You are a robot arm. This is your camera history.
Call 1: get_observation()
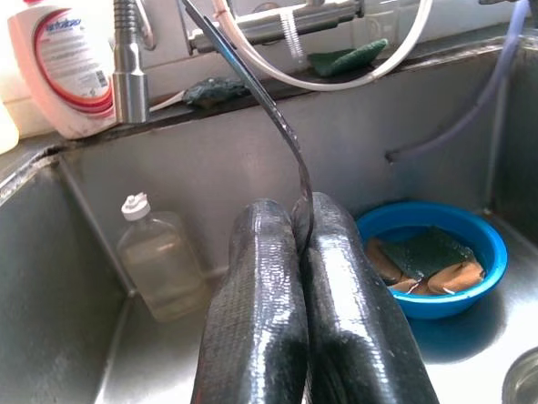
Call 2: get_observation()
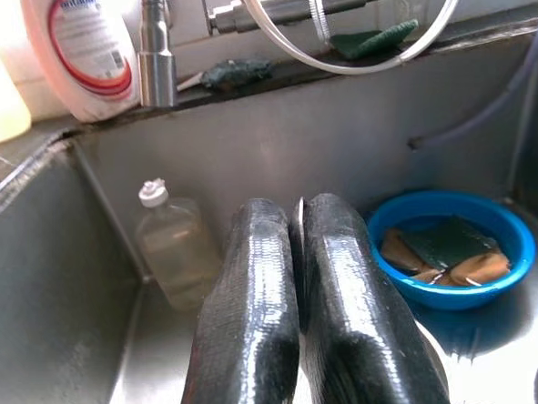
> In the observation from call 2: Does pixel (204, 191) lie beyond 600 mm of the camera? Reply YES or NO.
NO
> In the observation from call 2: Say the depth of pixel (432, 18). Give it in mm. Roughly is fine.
around 382 mm
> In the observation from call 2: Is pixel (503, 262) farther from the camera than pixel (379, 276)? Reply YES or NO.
YES
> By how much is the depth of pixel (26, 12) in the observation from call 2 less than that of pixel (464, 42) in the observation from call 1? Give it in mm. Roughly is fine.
80 mm
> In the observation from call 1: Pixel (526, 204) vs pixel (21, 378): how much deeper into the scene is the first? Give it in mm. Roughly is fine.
around 138 mm
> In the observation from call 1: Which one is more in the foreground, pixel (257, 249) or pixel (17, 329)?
pixel (257, 249)
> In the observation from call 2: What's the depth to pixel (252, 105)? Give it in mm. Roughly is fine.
around 380 mm
